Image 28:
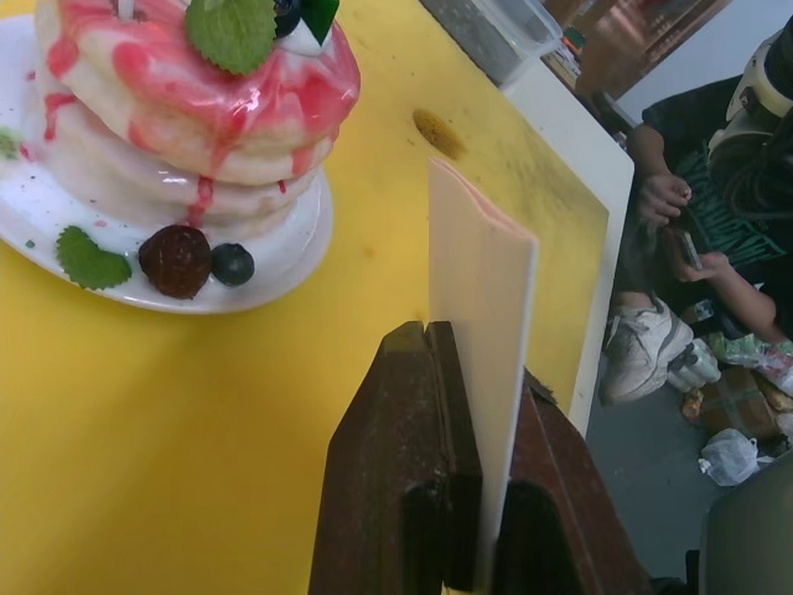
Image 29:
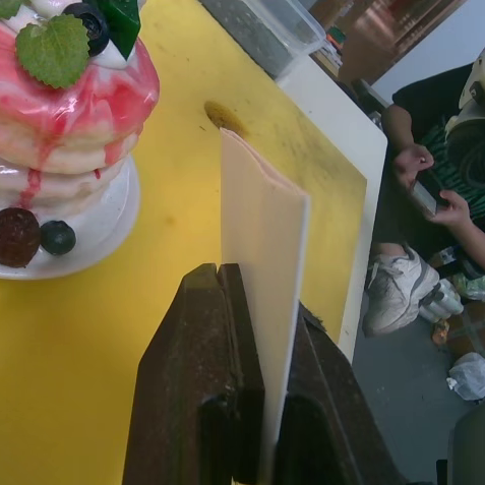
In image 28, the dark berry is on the left.
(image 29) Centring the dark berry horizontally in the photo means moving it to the right.
